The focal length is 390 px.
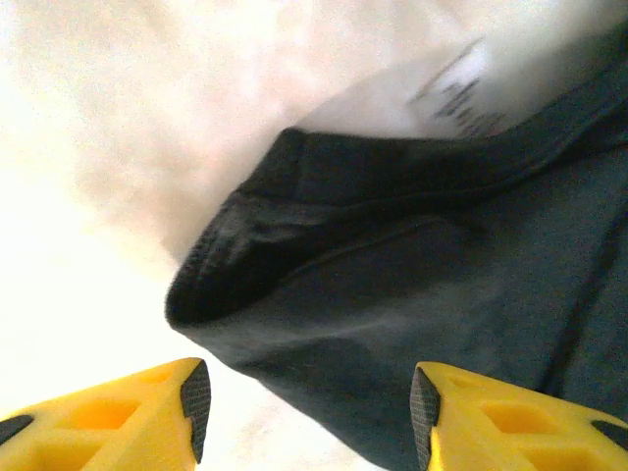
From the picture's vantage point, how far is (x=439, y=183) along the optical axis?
0.405ft

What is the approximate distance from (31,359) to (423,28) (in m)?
0.154

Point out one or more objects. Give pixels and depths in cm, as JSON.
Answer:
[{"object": "solid black cloth t-shirt", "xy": [393, 295], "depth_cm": 11.5}, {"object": "white label", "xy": [462, 87], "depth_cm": 12.4}]

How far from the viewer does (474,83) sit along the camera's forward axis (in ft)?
0.410

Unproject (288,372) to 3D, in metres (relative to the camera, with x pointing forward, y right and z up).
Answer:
(0.131, -0.006, -0.045)

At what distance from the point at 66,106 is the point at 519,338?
0.169m

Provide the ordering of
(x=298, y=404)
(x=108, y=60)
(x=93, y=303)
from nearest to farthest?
(x=108, y=60), (x=93, y=303), (x=298, y=404)

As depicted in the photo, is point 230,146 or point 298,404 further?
point 298,404

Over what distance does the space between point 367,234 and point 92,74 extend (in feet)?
0.281

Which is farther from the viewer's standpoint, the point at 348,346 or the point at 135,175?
the point at 348,346

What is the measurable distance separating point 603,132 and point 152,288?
0.160 metres

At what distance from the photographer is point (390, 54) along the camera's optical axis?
0.372 feet

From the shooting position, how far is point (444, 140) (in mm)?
123

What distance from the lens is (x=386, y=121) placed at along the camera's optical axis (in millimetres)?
121

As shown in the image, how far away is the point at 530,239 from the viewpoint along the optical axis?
0.425 ft

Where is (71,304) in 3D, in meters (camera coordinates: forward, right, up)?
(0.112, -0.069, -0.019)

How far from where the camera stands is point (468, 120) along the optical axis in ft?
0.424

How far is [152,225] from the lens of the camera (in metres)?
0.111
